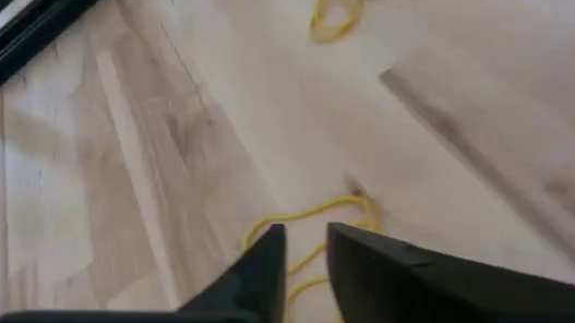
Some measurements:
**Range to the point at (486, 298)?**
That's 48 millimetres.

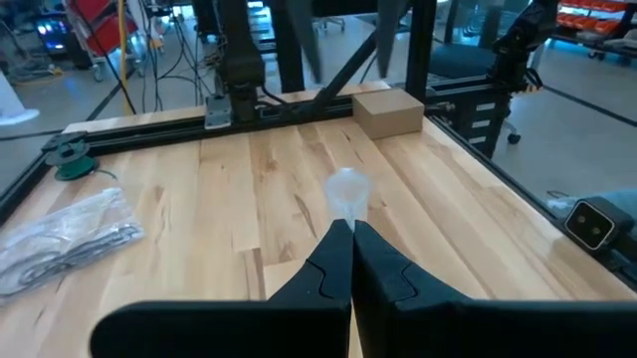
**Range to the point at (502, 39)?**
That's 720 millimetres.

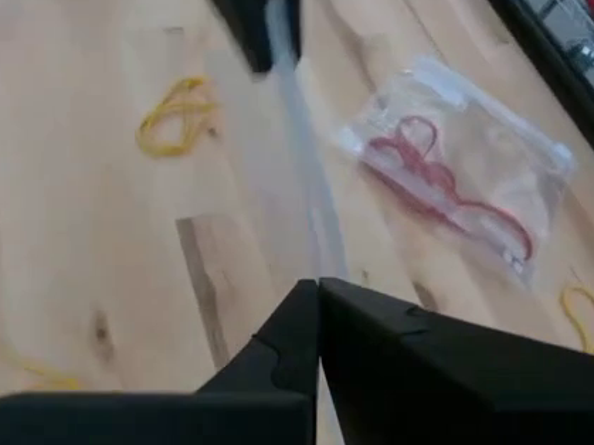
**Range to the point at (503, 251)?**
That's 322 millimetres.

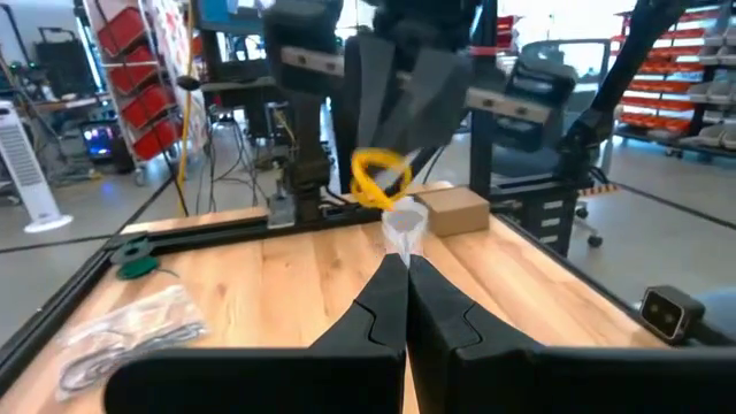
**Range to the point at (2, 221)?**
That's 3091 millimetres.

